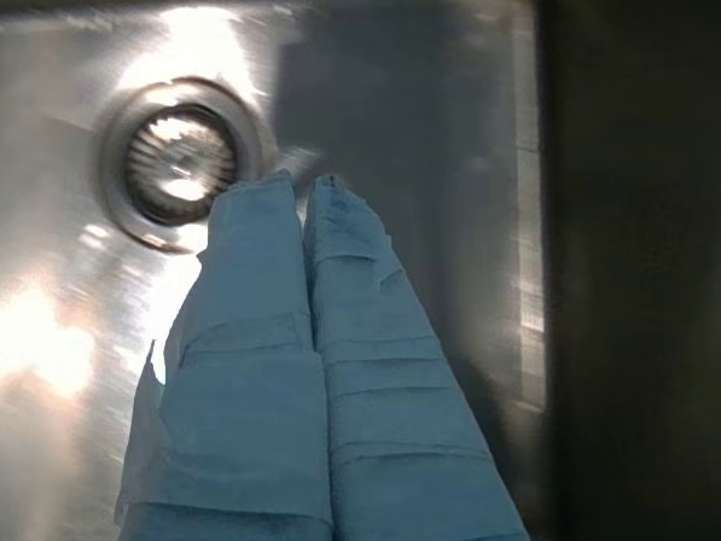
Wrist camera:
Is the point at (628, 391) further back in the scene than the point at (446, 75)?
=> No.
What is the Euclidean distance between the point at (219, 64) and the point at (69, 535)? Reply in plain English.
=> The straight-line distance between the point at (219, 64) and the point at (69, 535) is 34.0 centimeters.
What's the distance to the point at (191, 157) from the camera position? Reply in plain English.
=> The point at (191, 157) lies at roughly 49.7 centimeters from the camera.
